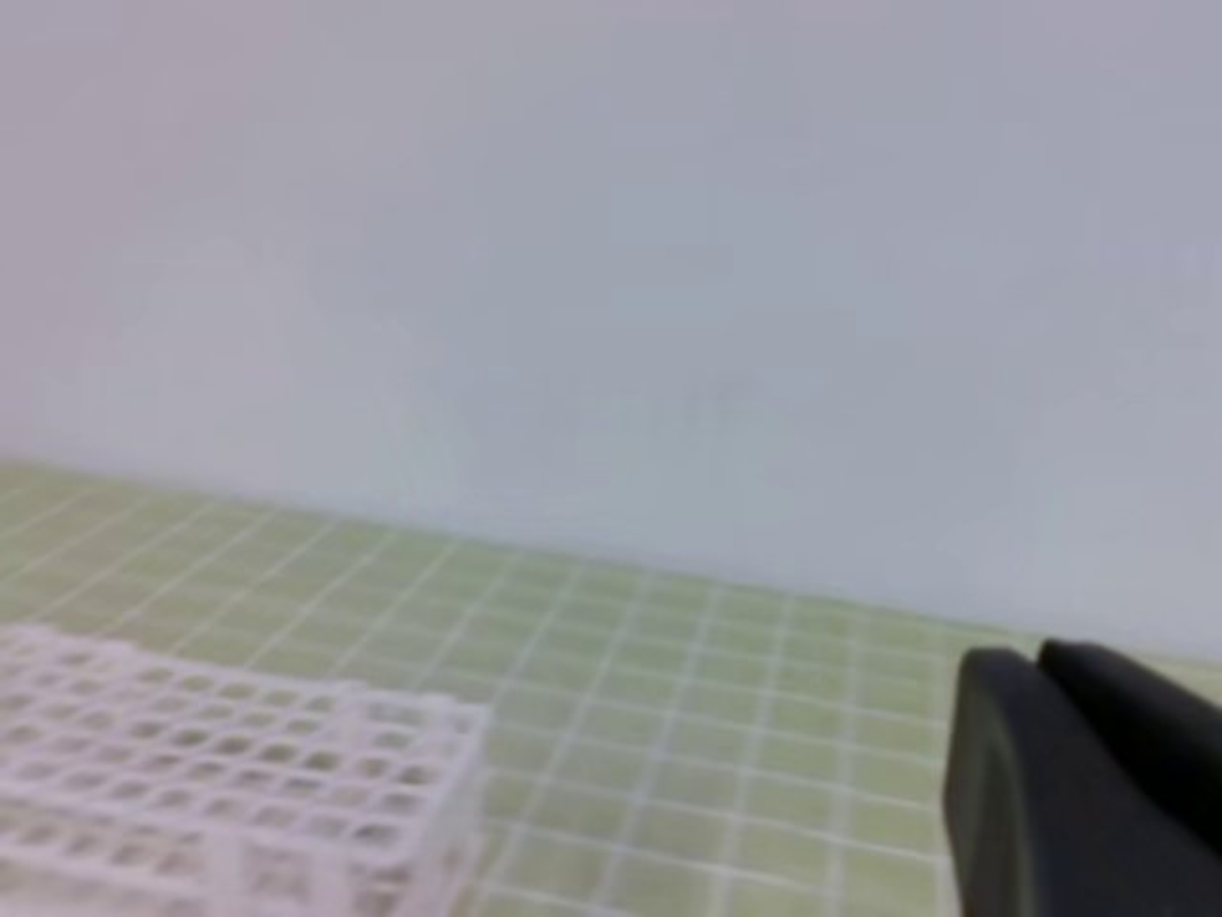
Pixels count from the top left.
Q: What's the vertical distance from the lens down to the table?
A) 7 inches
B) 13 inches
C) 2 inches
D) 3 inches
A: B
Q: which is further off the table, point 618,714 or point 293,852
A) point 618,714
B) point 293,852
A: B
